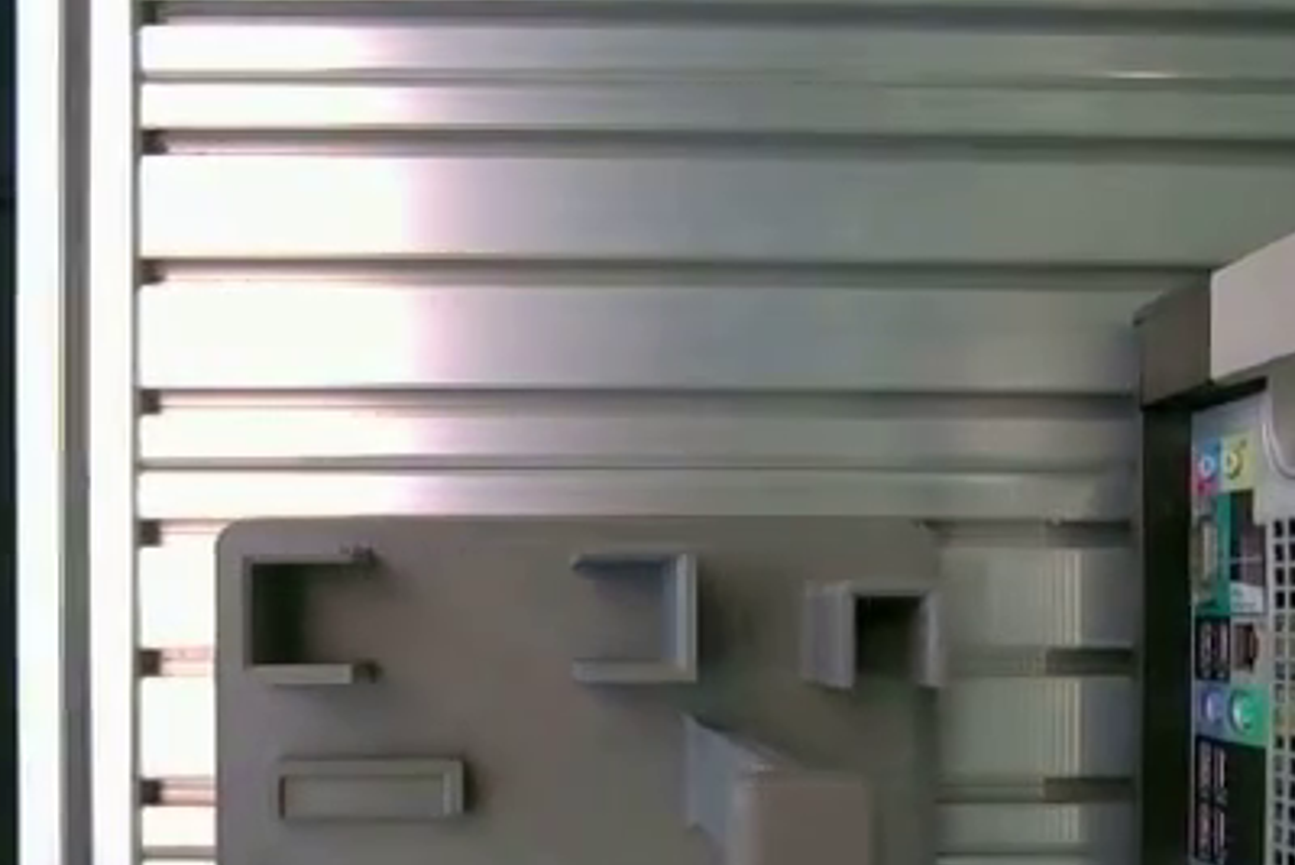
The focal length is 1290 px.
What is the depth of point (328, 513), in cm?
39.1
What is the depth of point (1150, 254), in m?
0.391
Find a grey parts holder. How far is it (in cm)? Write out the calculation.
Position in the image: (503, 785)
Endpoints: (218, 857), (933, 851)
Apparent span = √((933 − 218)² + (857 − 851)²) = 715 px
Real span ≈ 21.6 cm
Depth = focal length × real span ÷ apparent span = 1290 × 21.6 ÷ 715 = 39.0 cm
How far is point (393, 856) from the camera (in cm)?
38.4
